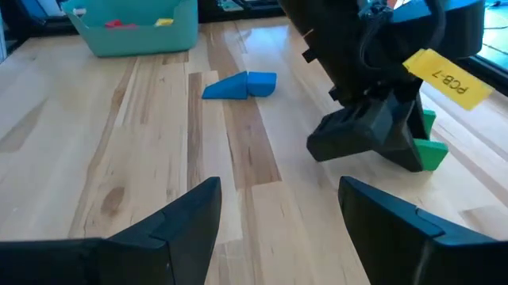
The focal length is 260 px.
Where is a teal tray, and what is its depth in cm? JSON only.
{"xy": [144, 39], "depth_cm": 42.3}
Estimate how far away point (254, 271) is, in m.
0.18
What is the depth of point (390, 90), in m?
0.20
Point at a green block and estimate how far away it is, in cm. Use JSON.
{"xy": [432, 150], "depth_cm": 23.0}
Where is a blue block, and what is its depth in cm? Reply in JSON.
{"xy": [230, 88], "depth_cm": 33.5}
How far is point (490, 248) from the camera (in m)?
0.04
